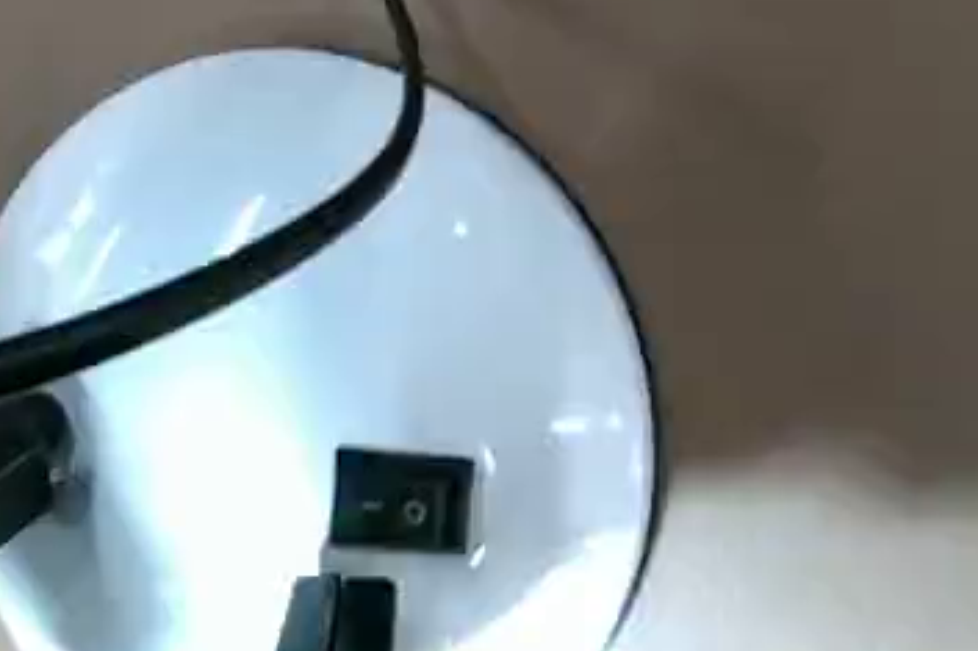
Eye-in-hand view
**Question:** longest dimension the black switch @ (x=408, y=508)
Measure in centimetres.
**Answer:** 2.4 centimetres.

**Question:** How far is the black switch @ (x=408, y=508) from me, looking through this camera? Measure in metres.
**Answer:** 0.180 metres.

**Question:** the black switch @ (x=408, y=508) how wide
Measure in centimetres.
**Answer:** 1.6 centimetres.

